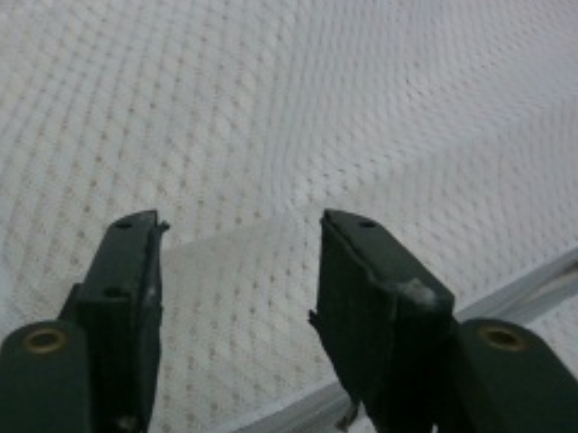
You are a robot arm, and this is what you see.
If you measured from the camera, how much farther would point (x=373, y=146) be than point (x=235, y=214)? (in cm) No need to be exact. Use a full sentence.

The depth of point (x=373, y=146) minus the depth of point (x=235, y=214) comes out to 4 centimetres.

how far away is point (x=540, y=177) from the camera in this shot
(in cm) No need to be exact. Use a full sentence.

The image puts point (x=540, y=177) at a depth of 24 centimetres.

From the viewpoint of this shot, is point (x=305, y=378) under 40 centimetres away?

yes

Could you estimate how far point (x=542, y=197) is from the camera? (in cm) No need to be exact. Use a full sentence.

The depth of point (x=542, y=197) is 24 centimetres.

